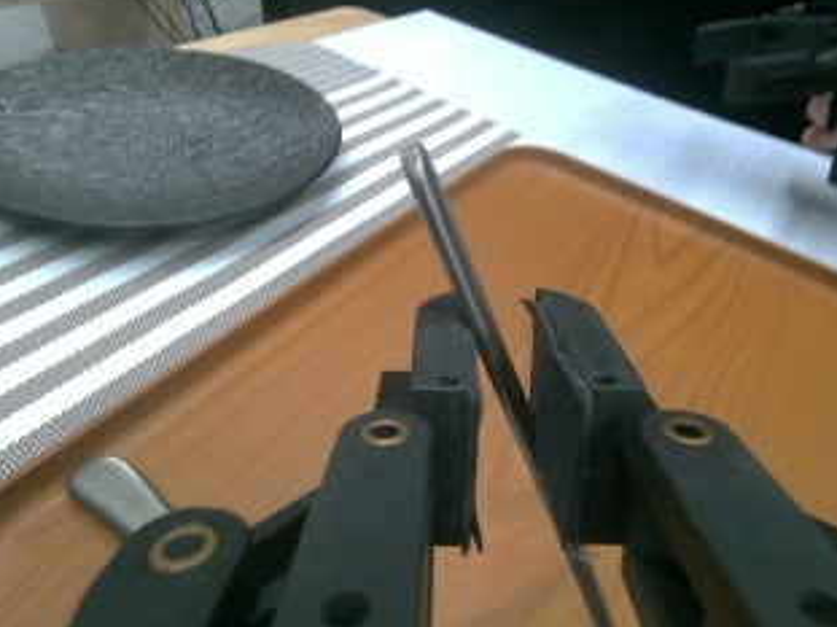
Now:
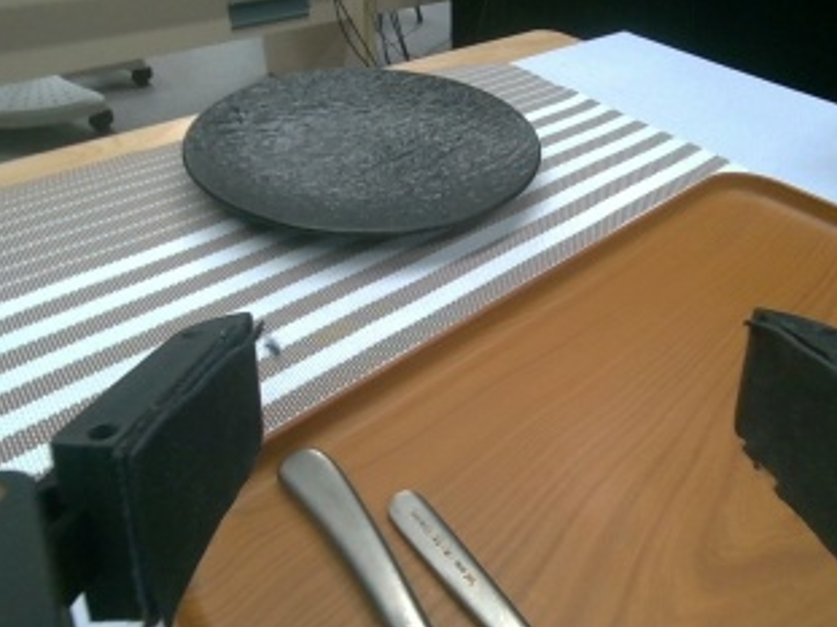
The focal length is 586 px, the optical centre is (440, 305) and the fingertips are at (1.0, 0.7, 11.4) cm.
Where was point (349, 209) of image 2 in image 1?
[139, 201]
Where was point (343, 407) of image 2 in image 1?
[135, 411]
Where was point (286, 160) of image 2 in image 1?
[63, 151]
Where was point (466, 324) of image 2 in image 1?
[268, 310]
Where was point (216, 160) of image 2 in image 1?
out of view
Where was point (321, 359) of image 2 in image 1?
[117, 361]
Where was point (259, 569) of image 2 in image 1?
[52, 588]
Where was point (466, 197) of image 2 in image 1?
[267, 182]
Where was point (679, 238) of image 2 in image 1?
[475, 209]
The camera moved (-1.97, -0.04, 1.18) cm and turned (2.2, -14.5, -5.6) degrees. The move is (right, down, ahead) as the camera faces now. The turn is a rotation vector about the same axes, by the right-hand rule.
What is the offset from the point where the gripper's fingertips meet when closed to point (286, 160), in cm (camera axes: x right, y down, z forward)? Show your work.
Match in image 1: (63, 151)
Lens distortion: small, but the parallax is too slight for a reliable depth
Estimated depth ≈ 34.2 cm
Right of the camera = (x - centre x) × depth / focal length = (286 - 440) × 34.2 / 586 = -9.0 cm
Down from the camera = (y - centre y) × depth / focal length = (160 - 305) × 34.2 / 586 = -8.5 cm
From the fingertips = (right, down, depth) - fingertips = (-9.0, -8.5, 34.2) - (1.0, 0.7, 11.4) = (-10.0, -9.2, 22.8) cm
Would the fingertips close on that exact spot? no
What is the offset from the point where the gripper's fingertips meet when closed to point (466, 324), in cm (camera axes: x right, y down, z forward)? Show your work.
Match in image 1: (268, 310)
Lens distortion: small
With the camera's turn undone = (268, 310) rotated by (-2.2, 14.5, 5.6) degrees = (420, 323)
Parallax in x = 420 - 466 = -46 px
Pixels from centre = 420 - 440 = -20 px
Depth = (focal length × move right - pixels from centre × move ahead) / parallax = (586 × (-1.97) - (-20) × 1.18) / (-46) = (-1154.42 - (-23.6)) / (-46) = -1130.82 / (-46) = 24.6 cm
Right of the camera = (x - centre x) × depth / focal length = (466 - 440) × 24.6 / 586 = 1.1 cm
Down from the camera = (y - centre y) × depth / focal length = (324 - 305) × 24.6 / 586 = 0.8 cm
From the fingertips = (right, down, depth) - fingertips = (1.1, 0.8, 24.6) - (1.0, 0.7, 11.4) = (0.1, 0.1, 13.2) cm
Would the fingertips close on that exact spot? no
